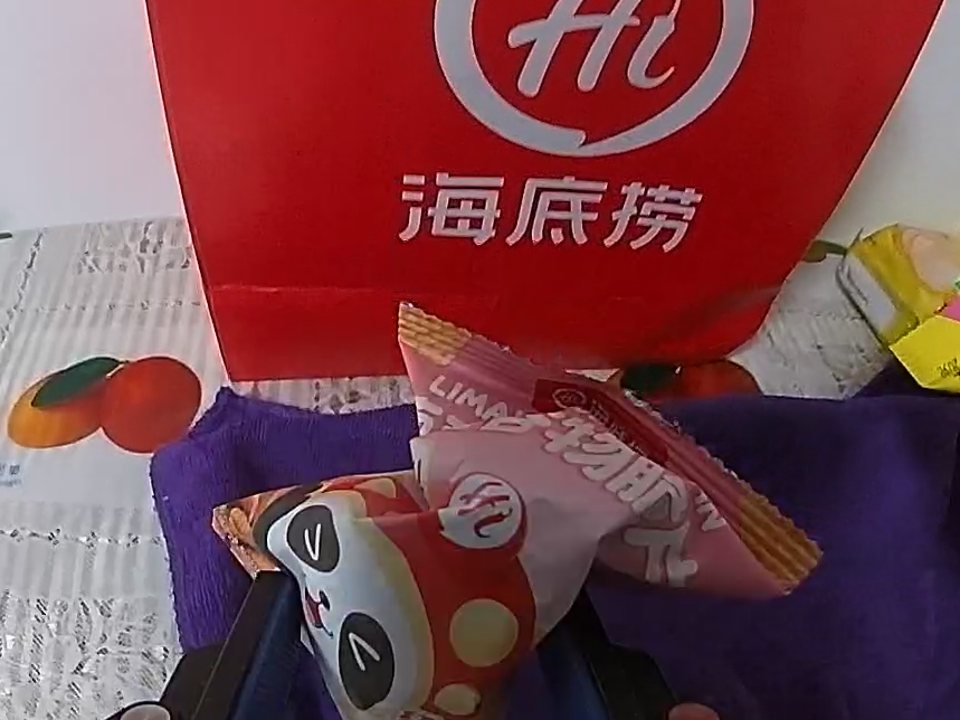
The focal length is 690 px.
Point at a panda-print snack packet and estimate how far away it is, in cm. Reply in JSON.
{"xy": [430, 575], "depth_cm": 8.8}
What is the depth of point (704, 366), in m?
0.289
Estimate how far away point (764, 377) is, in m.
0.292
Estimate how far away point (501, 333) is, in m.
0.251
